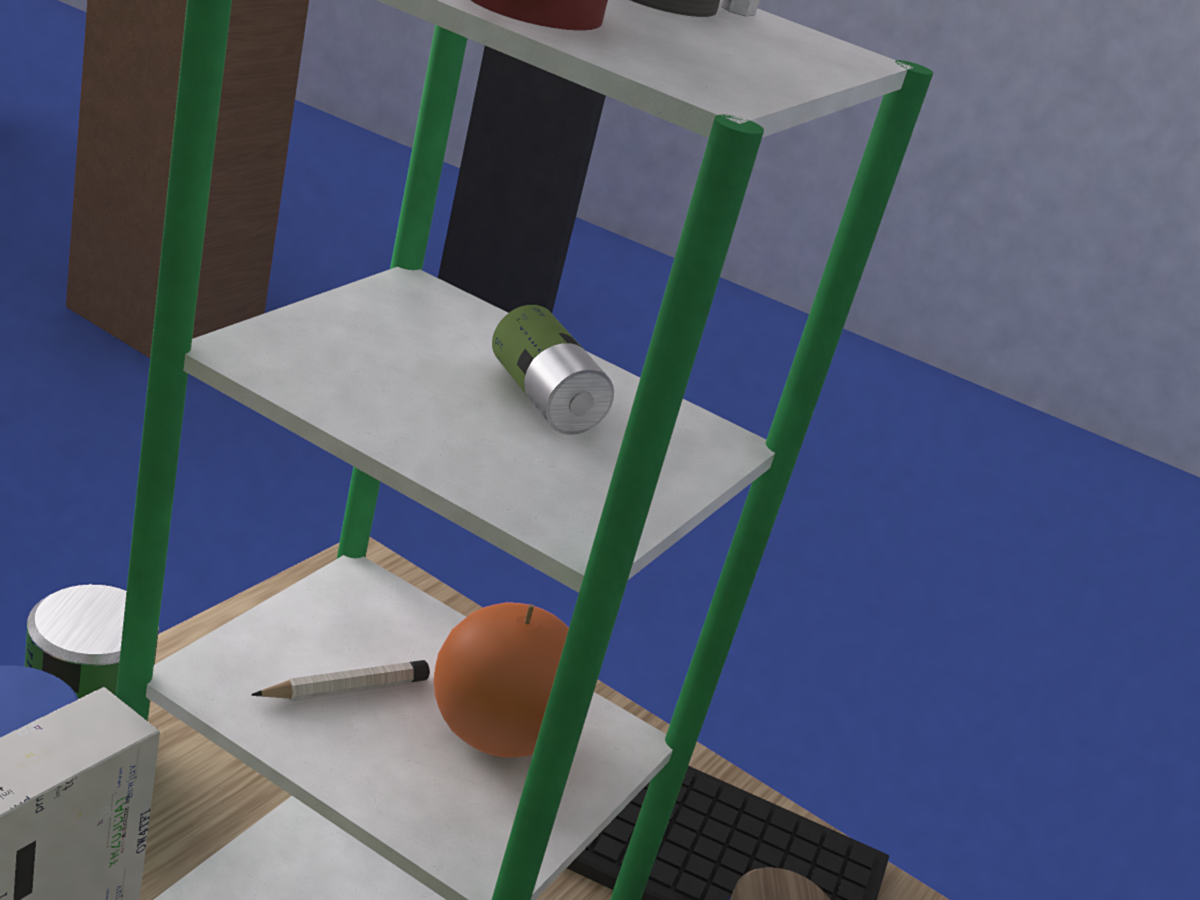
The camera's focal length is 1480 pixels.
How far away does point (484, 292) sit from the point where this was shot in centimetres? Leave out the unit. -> 324.8
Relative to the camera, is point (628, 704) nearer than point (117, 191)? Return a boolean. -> true
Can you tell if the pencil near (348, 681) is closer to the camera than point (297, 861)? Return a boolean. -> true
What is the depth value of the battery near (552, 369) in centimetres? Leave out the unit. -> 64.2
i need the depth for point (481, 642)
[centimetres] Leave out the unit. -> 70.6
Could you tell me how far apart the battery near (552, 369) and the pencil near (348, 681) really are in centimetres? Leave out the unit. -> 21.2
